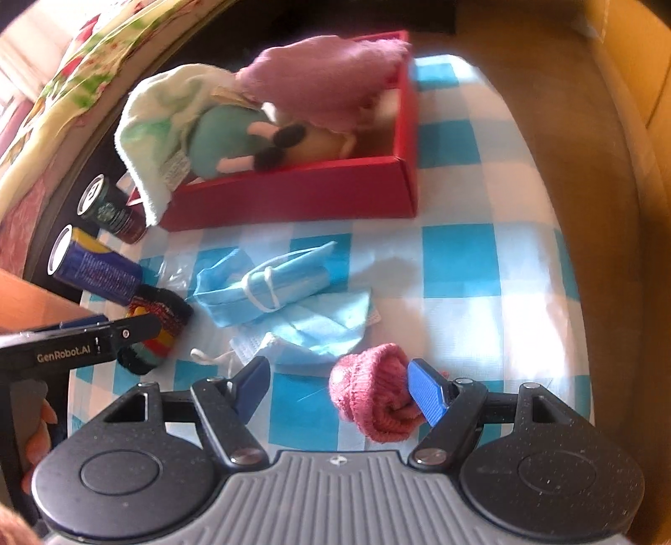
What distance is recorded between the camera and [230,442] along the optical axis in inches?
2.39

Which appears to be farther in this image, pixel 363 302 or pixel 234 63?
pixel 234 63

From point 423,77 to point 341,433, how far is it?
351 mm

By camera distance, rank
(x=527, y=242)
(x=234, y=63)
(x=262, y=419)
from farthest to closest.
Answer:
(x=234, y=63) → (x=262, y=419) → (x=527, y=242)

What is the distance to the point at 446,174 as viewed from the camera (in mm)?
230

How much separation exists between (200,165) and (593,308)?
555mm

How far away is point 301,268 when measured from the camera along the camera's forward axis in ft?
0.692

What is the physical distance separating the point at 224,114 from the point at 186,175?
0.206 ft

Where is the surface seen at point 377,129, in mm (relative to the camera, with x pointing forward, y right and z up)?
(267, 38, 154)

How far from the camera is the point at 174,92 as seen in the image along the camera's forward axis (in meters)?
0.191

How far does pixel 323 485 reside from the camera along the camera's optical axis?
49 millimetres

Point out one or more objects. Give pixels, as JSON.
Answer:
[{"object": "pink sock", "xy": [371, 396]}]

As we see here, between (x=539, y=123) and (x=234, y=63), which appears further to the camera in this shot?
(x=234, y=63)

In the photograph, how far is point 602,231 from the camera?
1.300ft

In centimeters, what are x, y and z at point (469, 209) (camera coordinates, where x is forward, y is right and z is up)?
(21.5, 9.9, 6.2)

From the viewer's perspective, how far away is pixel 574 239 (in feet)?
1.356

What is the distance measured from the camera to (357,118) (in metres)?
0.222

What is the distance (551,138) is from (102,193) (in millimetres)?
767
